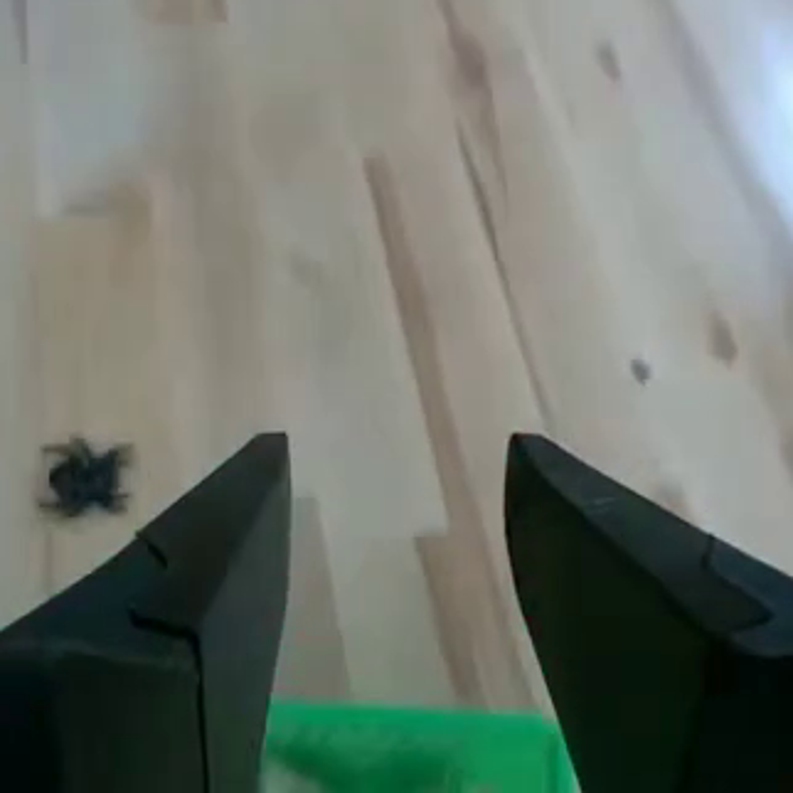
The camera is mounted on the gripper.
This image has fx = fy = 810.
Q1. Of left or right, which half of the picture lacks the black spider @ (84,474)?
A1. Right

Q2. Suppose the picture were reflected as in a mirror. Where would the gripper sit relative to the black spider, right or left?
A2. Left

